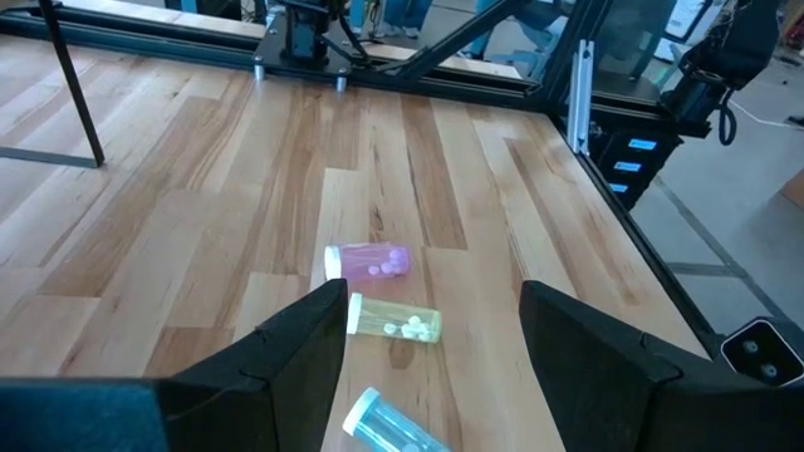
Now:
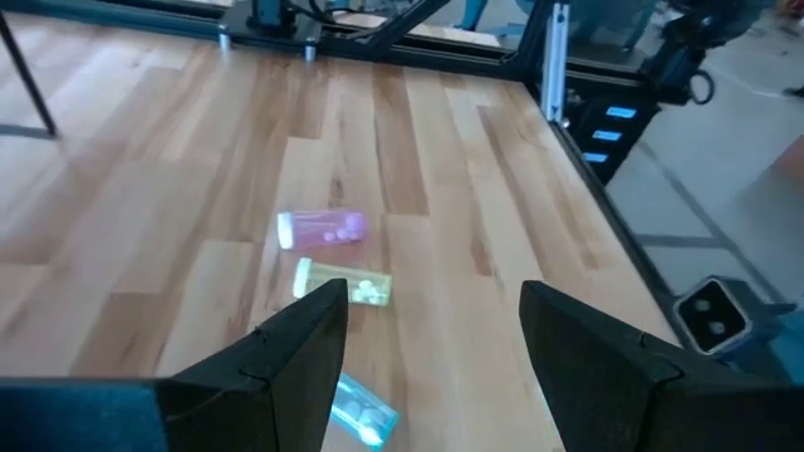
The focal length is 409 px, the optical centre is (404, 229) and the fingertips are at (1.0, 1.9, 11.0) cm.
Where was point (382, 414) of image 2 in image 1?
out of view
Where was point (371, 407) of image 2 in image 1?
[429, 449]
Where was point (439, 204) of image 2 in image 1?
[476, 237]
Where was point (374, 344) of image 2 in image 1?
[426, 382]
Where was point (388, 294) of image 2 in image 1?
[437, 331]
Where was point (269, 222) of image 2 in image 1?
[314, 255]
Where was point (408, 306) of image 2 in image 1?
[455, 343]
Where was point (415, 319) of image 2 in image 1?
[462, 356]
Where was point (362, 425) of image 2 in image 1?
out of view
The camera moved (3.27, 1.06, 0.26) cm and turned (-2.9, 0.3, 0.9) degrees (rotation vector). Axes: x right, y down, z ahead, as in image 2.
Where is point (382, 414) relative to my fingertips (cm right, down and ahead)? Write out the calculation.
Match in image 1: out of view, so can't triangulate
Depth ≈ 21.5 cm
Right of the camera = (x - centre x) · depth / focal length = (382 - 404) · 21.5 / 409 = -1.2 cm
Down from the camera = (y - centre y) · depth / focal length = (414 - 229) · 21.5 / 409 = 9.7 cm
Offset = (right, down, depth) - fingertips = (-1.2, 9.7, 21.5) - (1.0, 1.9, 11.0) = (-2.2, 7.8, 10.5) cm
Would the fingertips close on that exact spot? no
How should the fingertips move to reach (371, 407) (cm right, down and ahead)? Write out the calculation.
Match in image 1: (429, 449)
Lens distortion: small
Corrected for the turn = (429, 449) rotated by (2.9, -0.3, -0.9) degrees = (429, 423)
Disparity in x = 429 - 371 = 58 px
Pixels from centre = 429 - 404 = 25 px
Depth = (focal length · move right - pixels from centre · move ahead) / disparity = (409 · 3.27 - 25 · 0.26) / 58 = (1337.43 - 6.5) / 58 = 1330.93 / 58 = 22.9 cm
Right of the camera = (x - centre x) · depth / focal length = (371 - 404) · 22.9 / 409 = -1.8 cm
Down from the camera = (y - centre y) · depth / focal length = (407 - 229) · 22.9 / 409 = 10.0 cm
Offset = (right, down, depth) - fingertips = (-1.8, 10.0, 22.9) - (1.0, 1.9, 11.0) = (-2.8, 8.1, 11.9) cm
Would the fingertips close on that exact spot? no
